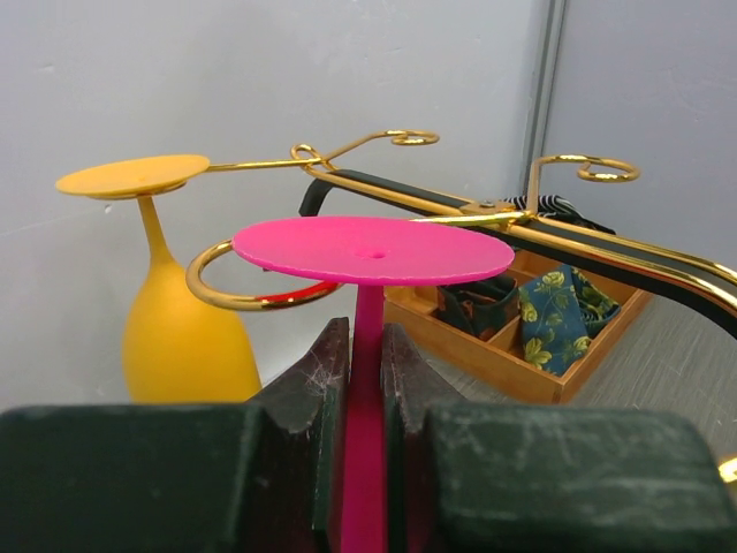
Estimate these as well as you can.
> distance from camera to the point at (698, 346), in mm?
542 millimetres
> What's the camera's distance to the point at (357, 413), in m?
0.120 metres
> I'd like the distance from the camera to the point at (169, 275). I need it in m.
0.259 metres
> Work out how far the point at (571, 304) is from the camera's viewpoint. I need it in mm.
502 millimetres
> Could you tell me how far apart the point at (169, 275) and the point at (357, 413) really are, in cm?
18.2 centimetres
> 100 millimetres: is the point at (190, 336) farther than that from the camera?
yes
